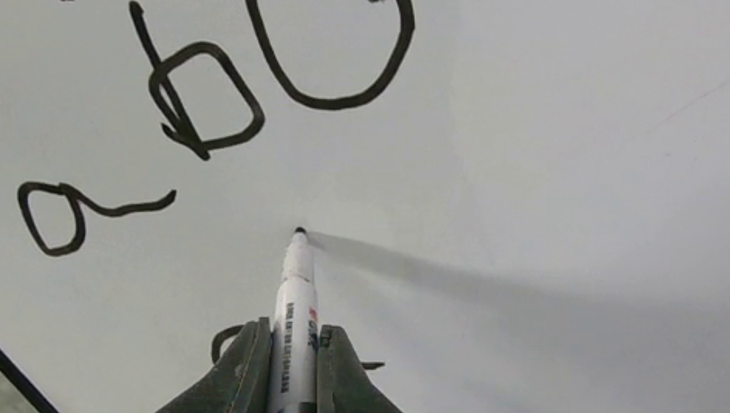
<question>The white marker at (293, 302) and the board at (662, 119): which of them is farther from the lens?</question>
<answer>The board</answer>
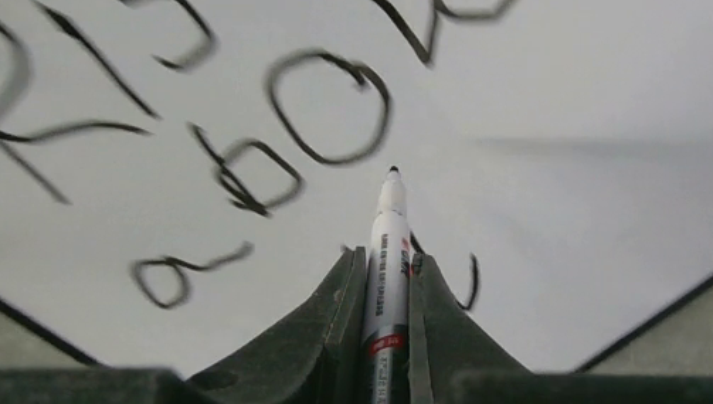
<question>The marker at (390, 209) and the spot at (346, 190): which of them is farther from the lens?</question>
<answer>The spot at (346, 190)</answer>
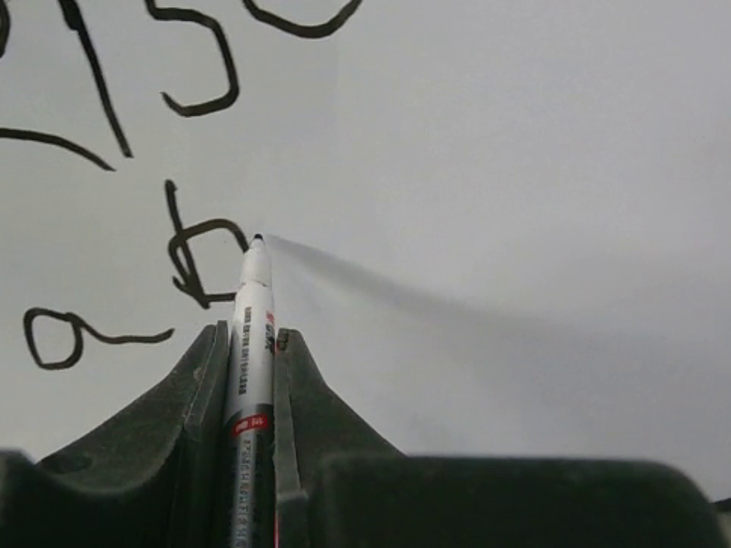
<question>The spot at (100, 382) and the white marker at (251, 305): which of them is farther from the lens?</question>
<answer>The spot at (100, 382)</answer>
